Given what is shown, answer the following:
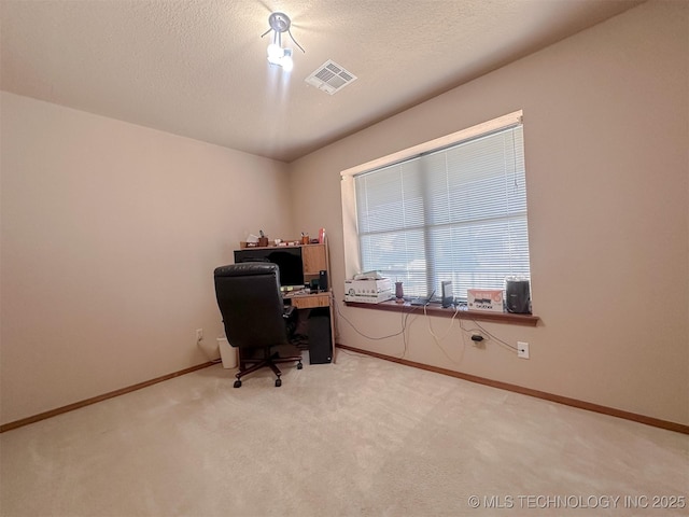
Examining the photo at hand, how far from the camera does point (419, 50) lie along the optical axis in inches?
72.9

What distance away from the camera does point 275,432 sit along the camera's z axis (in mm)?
1776

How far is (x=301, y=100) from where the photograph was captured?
2.39m

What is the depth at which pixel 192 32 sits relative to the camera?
1.61 meters

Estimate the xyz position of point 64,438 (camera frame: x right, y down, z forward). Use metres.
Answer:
(-1.94, 1.24, 1.84)

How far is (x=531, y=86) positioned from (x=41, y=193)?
3889mm

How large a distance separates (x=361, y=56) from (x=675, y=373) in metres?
2.79

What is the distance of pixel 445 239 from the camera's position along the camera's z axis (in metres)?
2.67

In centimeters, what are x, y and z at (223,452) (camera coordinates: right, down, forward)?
(-73, 118, 161)

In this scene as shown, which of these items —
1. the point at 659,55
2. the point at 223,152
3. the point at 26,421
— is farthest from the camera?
the point at 223,152

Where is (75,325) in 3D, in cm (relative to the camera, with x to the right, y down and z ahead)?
(-230, 58, 227)

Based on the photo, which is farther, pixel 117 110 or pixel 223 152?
pixel 223 152

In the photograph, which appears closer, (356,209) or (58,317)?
(58,317)

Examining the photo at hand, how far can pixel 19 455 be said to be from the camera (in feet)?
5.56

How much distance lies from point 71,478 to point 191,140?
2.98m

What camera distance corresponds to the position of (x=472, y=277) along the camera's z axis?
2508mm

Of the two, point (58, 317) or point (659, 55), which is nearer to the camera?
point (659, 55)

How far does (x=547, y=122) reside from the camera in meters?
1.89

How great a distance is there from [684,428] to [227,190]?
423 cm

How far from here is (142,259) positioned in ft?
8.68

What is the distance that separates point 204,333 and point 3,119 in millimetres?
2377

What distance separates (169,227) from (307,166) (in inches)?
73.1

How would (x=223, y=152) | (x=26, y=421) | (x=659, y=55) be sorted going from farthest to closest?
(x=223, y=152), (x=26, y=421), (x=659, y=55)
